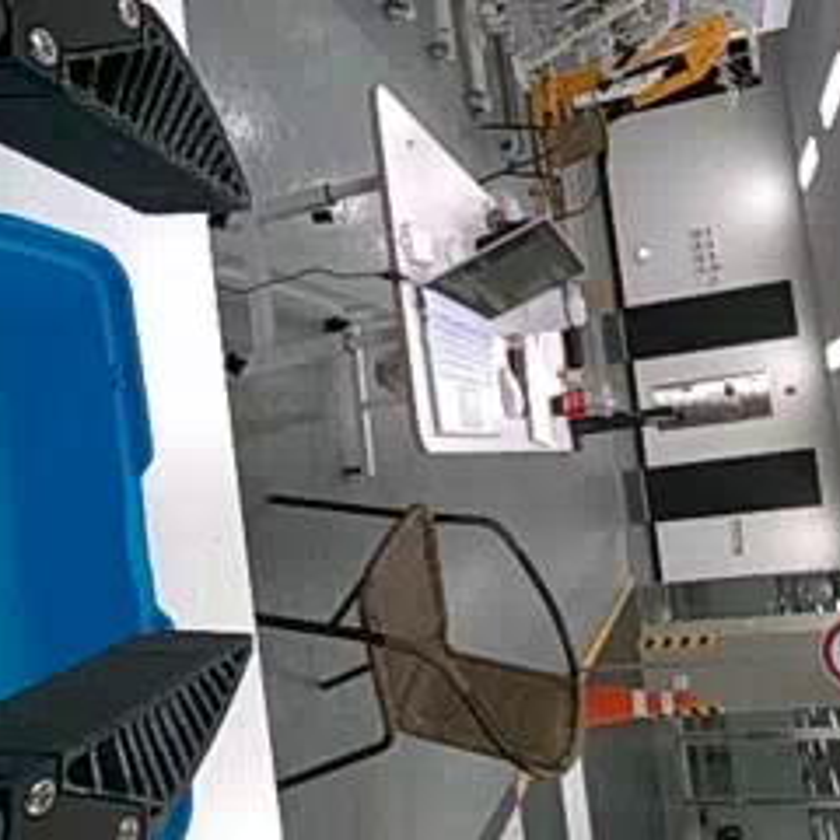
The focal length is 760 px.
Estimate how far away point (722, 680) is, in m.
7.757
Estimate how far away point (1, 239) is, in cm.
34.8
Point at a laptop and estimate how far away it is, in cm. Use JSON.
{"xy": [516, 271], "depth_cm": 135.3}
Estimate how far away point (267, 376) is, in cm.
203.7
